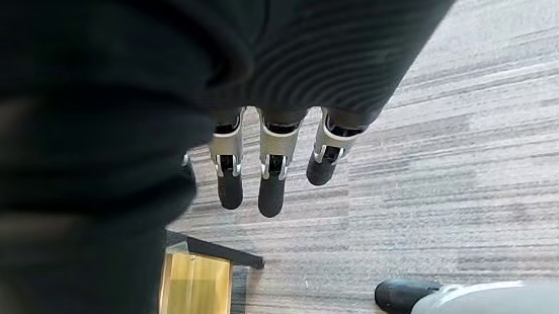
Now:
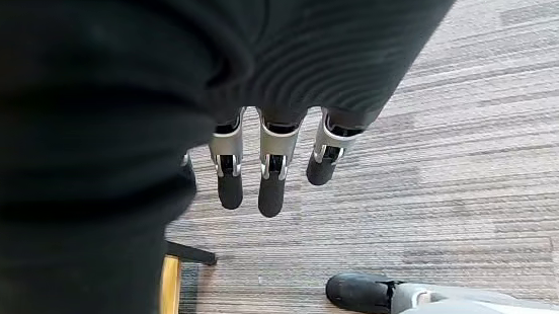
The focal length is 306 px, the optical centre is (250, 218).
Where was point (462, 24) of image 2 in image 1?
[521, 21]
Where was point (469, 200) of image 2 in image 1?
[530, 204]
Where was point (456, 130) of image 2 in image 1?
[515, 131]
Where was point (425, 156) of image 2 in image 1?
[482, 159]
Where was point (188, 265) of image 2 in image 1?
[237, 268]
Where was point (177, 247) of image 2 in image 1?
[226, 251]
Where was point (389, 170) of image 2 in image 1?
[442, 174]
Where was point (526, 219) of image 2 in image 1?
out of view
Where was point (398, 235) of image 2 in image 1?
[452, 241]
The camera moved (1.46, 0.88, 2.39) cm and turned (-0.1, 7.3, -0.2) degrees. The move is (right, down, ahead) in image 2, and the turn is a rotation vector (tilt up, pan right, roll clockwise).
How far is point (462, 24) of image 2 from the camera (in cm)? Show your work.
Match in image 1: (521, 21)
Lens distortion: too large to triangulate
Estimated depth: about 56.2 cm
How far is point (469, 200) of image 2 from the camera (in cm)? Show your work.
Match in image 1: (530, 204)
Lens distortion: small
Corrected for the turn = (530, 204) rotated by (0.1, -7.3, 0.2) degrees = (466, 206)
Parallax in y = 206 - 200 = 6 px, too small to triangulate
Estimated depth: about 50.6 cm
